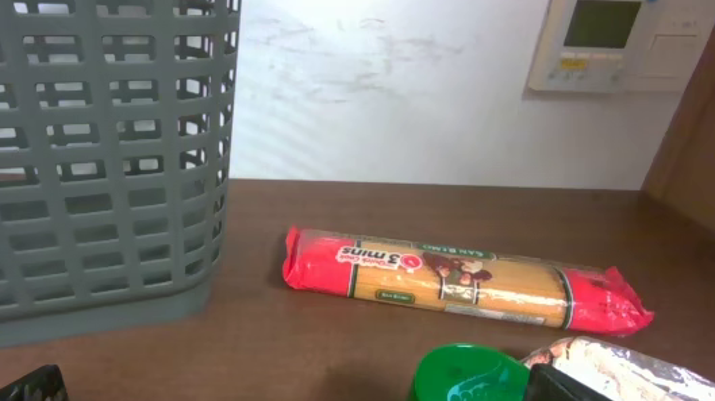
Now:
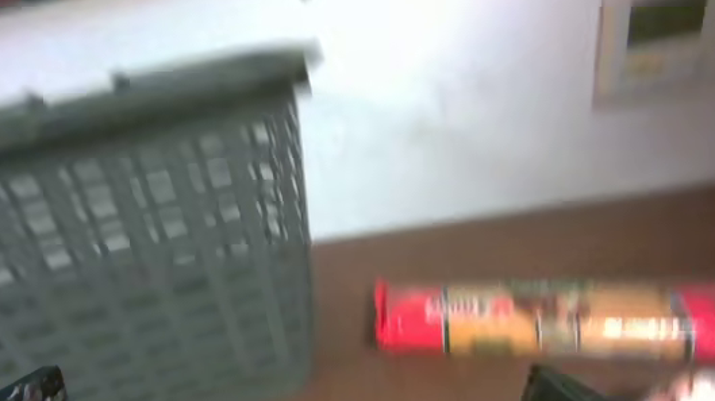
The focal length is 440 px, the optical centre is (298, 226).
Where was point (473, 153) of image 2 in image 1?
[408, 119]
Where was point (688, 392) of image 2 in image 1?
[566, 355]
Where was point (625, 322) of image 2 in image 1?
[518, 290]
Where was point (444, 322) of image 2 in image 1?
[353, 269]
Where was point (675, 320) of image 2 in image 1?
[559, 295]
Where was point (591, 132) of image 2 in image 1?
[517, 123]
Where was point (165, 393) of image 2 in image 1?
[33, 297]
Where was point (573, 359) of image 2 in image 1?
[468, 316]
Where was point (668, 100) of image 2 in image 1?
[586, 107]
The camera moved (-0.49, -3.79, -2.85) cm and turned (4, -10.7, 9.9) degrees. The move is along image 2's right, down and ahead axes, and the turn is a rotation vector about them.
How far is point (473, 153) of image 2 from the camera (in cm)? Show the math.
In image 1: (408, 119)
Lens distortion: small
Corrected for the turn = (408, 119) rotated by (-4, 10.7, -9.9) degrees = (479, 120)
Disparity in y = 120 - 153 = -33 px
Pixels from centre = 120 - 226 = -106 px
Depth = (focal length × move down - pixels from centre × move ahead) / disparity = (440 × (-3.79) - (-106) × (-2.85)) / (-33) = (-1667.6 - 302.1) / (-33) = -1969.7 / (-33) = 59.7 cm
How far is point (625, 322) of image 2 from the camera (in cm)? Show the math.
In image 1: (518, 290)
Lens distortion: small
Corrected for the turn = (518, 290) rotated by (-4, 10.7, -9.9) degrees = (648, 280)
Disparity in y = 280 - 322 = -42 px
Pixels from centre = 280 - 226 = 54 px
Depth = (focal length × move down - pixels from centre × move ahead) / disparity = (440 × (-3.79) - 54 × (-2.85)) / (-42) = (-1667.6 - (-153.9)) / (-42) = -1513.7 / (-42) = 36.0 cm
